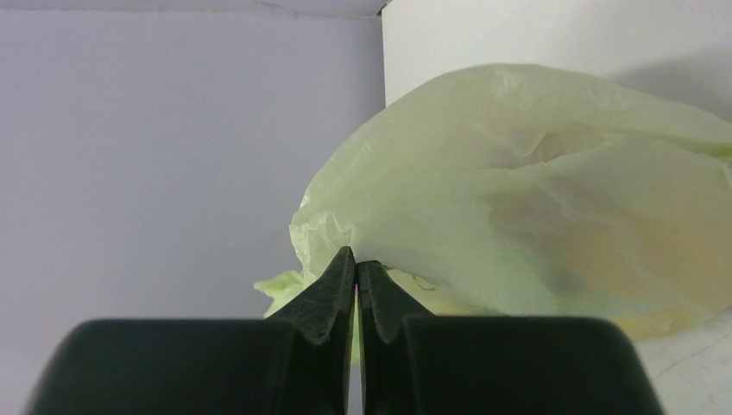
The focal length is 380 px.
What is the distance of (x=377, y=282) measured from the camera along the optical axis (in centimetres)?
10.1

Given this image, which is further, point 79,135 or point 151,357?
point 79,135

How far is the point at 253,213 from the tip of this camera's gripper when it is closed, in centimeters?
49.3

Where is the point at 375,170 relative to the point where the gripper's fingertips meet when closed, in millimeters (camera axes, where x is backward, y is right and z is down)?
(-14, 9, -34)

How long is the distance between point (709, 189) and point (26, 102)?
2.301 feet

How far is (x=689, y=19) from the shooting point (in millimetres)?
185

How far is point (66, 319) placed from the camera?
21.75 inches

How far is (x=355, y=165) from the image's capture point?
166mm

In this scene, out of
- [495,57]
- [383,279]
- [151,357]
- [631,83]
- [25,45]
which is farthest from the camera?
[25,45]

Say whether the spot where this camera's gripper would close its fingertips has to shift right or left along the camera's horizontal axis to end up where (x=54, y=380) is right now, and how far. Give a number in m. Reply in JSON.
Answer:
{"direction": "left", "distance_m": 0.022}

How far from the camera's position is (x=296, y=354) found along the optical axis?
1.41 inches

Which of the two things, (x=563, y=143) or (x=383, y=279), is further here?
(x=563, y=143)

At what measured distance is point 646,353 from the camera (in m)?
0.223

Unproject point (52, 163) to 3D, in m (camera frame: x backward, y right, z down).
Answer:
(-0.516, -0.433, -0.060)

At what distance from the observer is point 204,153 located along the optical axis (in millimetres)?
573

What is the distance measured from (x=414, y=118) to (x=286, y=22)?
497mm

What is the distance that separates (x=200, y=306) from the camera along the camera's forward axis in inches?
23.98

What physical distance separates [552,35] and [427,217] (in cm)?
20.4

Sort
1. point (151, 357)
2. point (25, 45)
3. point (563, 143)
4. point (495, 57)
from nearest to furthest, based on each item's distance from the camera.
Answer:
point (151, 357) < point (563, 143) < point (495, 57) < point (25, 45)

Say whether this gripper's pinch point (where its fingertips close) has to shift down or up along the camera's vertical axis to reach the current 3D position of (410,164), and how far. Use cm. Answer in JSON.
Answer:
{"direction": "up", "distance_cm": 3.6}

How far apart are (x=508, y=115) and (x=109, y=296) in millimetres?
628

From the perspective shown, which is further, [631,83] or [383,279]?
[631,83]

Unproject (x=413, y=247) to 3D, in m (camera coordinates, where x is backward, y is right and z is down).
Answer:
(-0.142, 0.019, 0.015)

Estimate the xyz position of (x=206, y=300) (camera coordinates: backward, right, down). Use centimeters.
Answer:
(-61.1, -25.6, 15.3)

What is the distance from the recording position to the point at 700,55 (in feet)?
0.596

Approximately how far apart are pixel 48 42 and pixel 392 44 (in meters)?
0.463

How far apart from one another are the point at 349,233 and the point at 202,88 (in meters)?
0.508
